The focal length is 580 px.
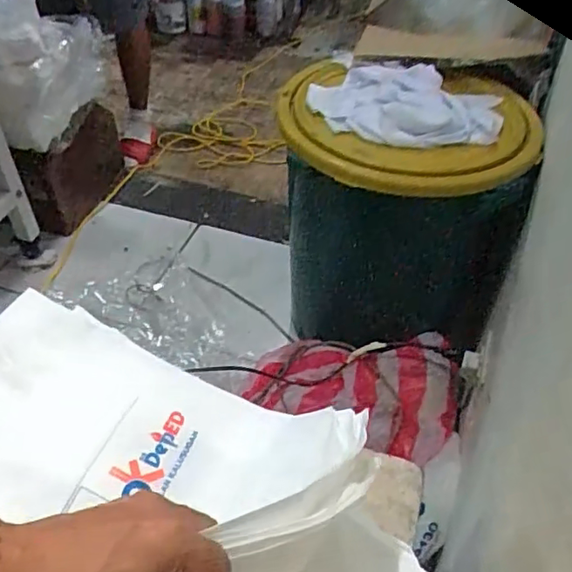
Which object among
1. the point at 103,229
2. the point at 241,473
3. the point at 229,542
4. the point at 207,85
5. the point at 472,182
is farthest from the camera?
the point at 207,85

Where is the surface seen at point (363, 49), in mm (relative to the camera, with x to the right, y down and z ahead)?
(150, -460, 1130)

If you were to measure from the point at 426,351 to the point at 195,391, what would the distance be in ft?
1.994

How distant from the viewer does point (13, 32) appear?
1.284m

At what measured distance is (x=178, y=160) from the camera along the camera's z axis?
1.862m

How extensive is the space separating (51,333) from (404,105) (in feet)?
2.033

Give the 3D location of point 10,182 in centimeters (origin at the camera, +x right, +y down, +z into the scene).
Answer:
(-69.5, -26.1, 146.9)

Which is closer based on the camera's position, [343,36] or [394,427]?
[394,427]

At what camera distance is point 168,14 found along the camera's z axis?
2496 millimetres

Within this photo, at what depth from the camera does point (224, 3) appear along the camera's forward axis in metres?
2.461

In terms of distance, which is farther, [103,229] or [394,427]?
[103,229]

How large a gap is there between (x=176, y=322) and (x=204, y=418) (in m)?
0.650

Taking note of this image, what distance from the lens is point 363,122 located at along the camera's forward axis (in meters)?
0.962

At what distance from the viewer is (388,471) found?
26.18 inches

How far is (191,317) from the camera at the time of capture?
1.194 metres

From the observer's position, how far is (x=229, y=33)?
8.348 ft

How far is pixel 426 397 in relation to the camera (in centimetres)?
102.2

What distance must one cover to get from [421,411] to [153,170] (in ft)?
4.021

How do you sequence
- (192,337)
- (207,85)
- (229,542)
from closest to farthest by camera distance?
(229,542), (192,337), (207,85)

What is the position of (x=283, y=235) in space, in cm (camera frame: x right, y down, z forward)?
(-0.6, -12.9, 150.1)

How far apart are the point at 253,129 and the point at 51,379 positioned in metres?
1.498

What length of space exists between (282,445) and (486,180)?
21.11 inches

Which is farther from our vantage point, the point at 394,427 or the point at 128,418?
the point at 394,427
